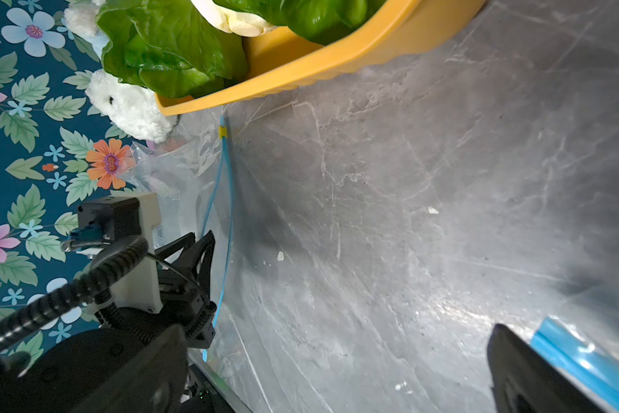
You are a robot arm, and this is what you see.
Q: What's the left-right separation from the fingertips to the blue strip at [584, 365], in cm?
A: 10.2cm to the right
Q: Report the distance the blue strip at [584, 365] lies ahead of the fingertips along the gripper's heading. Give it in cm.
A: 1.4cm
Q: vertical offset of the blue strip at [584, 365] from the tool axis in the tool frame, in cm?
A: 3.3cm down
